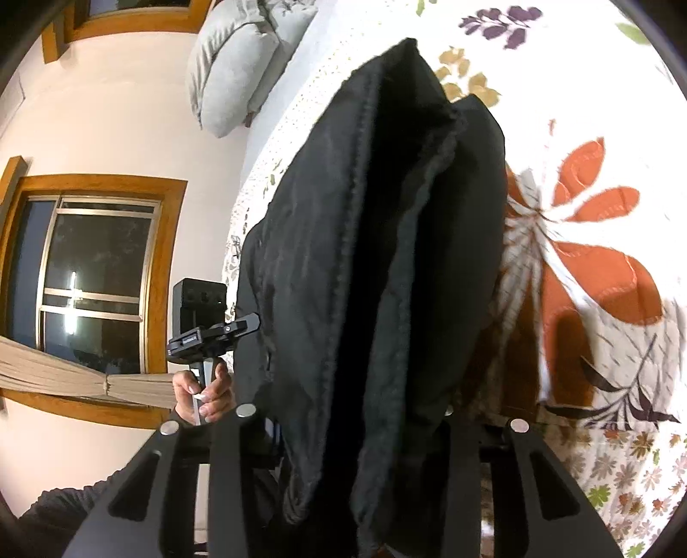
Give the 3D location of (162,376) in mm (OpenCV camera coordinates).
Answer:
(-1042, 483, 1208)

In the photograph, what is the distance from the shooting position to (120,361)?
4.132ft

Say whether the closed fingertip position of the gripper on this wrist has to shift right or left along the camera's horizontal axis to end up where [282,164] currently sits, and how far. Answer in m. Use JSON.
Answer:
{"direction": "left", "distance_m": 0.150}

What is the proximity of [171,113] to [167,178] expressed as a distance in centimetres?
62.5

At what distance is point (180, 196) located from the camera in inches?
58.87

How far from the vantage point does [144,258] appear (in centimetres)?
139.5

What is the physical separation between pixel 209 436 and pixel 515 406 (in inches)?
5.34

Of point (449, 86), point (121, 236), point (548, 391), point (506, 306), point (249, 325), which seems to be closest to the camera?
point (548, 391)

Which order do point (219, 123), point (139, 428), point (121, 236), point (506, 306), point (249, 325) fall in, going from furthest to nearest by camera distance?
point (121, 236) → point (139, 428) → point (219, 123) → point (249, 325) → point (506, 306)

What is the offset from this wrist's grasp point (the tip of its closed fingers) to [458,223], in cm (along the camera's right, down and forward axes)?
(3.5, -5.8, -5.4)

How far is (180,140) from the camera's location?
1466mm

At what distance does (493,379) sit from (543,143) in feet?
0.424

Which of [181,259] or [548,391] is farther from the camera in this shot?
[181,259]

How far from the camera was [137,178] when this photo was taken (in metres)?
1.301

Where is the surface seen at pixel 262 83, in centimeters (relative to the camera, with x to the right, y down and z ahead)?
(-35.1, -92.1, 85.3)

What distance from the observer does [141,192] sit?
1332mm

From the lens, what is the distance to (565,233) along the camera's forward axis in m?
0.087

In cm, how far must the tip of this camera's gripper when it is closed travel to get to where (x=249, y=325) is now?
17.2

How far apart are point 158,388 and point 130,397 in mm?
196

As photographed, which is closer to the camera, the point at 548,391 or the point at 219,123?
the point at 548,391

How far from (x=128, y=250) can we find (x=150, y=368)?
0.806 m

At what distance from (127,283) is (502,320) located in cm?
193.4

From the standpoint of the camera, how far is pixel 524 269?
10.6 cm

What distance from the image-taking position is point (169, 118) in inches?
54.84

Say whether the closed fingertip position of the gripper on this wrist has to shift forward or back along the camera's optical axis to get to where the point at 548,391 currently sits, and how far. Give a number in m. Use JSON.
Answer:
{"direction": "back", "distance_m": 0.041}

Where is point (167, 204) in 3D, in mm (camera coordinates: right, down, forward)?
(-1199, -598, 1442)

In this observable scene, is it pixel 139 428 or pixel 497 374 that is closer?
pixel 497 374
